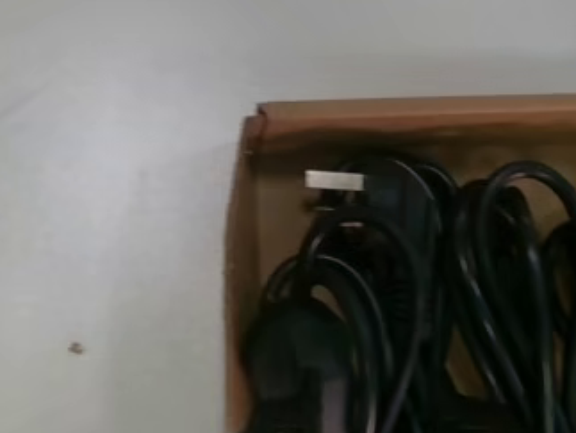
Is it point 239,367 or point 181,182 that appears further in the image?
point 181,182

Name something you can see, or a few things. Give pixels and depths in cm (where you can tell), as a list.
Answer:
- box wall (468, 120): 25.6 cm
- cables (503, 275)

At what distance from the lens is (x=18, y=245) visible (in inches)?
10.76

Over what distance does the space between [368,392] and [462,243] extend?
65mm

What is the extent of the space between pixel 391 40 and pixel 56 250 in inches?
6.55

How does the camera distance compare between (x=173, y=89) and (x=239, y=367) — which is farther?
(x=173, y=89)

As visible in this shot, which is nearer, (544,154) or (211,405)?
(211,405)

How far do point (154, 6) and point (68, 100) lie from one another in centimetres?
5.5

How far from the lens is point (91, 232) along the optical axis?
0.277 m

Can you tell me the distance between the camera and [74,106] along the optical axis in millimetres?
285

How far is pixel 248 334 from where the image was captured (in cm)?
24.9

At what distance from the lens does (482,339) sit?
25.2 cm

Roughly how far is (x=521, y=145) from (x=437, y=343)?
9.4 centimetres

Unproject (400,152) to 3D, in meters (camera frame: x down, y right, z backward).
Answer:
(-0.026, 0.046, -0.283)

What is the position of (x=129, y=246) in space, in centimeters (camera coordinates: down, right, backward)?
(1.1, -6.1, -27.8)

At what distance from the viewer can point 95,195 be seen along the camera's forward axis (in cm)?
28.0

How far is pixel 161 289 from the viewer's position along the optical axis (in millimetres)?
277

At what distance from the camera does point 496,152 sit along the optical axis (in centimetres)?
29.5
